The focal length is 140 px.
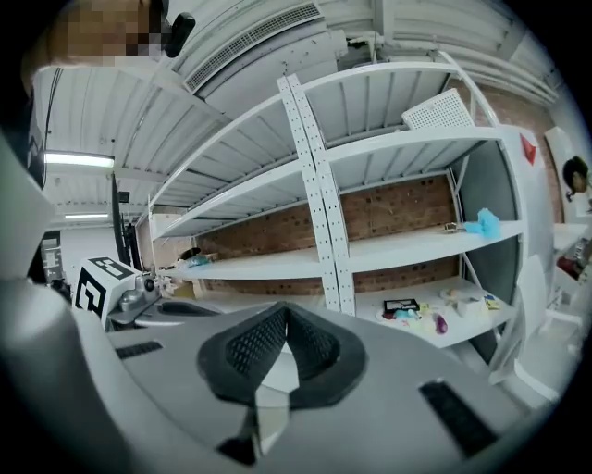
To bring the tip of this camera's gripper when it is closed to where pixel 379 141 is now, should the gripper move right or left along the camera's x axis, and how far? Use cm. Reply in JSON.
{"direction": "right", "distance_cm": 33.6}

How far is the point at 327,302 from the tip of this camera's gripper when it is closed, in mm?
482

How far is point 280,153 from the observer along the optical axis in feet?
3.546

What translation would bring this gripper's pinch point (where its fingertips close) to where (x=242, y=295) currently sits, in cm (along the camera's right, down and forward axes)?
(-49.6, 61.8, 132.5)

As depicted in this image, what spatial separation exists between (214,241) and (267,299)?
1.001 m

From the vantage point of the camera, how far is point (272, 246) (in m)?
1.337

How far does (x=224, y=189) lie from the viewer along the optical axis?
1.460m

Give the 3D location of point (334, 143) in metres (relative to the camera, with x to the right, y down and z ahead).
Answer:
(0.371, -0.736, 0.984)

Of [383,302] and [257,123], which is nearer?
[257,123]

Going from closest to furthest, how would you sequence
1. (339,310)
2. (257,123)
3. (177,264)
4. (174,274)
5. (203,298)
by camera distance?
(339,310), (257,123), (174,274), (177,264), (203,298)

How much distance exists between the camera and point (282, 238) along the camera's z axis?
128.9 centimetres

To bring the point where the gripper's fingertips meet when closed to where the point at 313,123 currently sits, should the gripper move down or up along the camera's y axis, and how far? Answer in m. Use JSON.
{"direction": "up", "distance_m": 0.517}

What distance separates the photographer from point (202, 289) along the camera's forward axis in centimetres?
184.7

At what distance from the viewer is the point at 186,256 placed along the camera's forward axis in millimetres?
1454

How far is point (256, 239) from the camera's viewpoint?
1.400m

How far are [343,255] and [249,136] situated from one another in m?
0.906

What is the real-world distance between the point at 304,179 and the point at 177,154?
2.476 m

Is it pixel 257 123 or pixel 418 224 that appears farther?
pixel 418 224

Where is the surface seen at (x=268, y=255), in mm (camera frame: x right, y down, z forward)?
(-161, 171, 1122)

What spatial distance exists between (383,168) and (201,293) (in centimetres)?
230.8

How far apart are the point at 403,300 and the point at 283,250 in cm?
101.6

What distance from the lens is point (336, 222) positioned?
0.489 m

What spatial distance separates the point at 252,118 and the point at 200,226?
3.508 ft

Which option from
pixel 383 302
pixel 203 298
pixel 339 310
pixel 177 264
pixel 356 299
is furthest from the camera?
pixel 203 298

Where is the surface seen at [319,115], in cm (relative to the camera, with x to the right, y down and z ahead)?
(19.1, -73.2, 69.1)

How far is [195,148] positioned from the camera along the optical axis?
5.581 feet

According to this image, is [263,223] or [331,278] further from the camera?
[263,223]
